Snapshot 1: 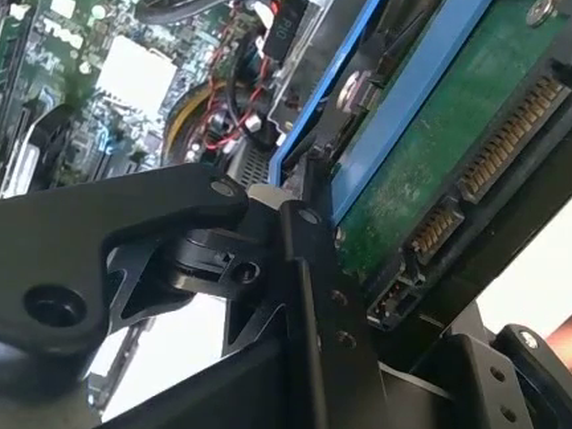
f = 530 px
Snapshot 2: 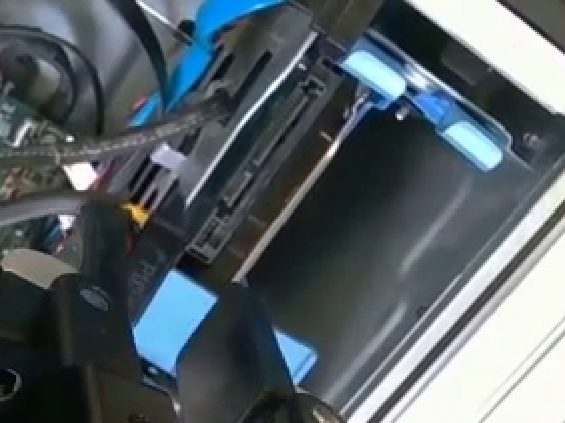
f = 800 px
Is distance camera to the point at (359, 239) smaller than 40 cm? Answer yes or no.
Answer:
yes
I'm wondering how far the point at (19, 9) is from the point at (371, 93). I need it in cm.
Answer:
approximately 17.4 cm
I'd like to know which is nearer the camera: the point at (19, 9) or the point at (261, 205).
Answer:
the point at (261, 205)
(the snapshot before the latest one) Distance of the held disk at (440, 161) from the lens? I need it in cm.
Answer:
approximately 10.5 cm
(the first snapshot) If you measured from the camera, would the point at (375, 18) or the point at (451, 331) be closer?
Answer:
the point at (451, 331)
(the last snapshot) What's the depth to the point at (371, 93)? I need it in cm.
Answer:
approximately 21.5 cm
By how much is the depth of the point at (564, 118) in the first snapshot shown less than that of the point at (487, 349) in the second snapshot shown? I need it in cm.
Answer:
32.6 cm
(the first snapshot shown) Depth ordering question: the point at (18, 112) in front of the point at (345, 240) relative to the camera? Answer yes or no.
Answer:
no
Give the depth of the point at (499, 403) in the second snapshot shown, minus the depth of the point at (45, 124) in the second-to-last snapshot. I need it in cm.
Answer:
6.8 cm
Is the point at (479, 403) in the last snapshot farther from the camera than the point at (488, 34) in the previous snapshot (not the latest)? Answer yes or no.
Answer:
yes
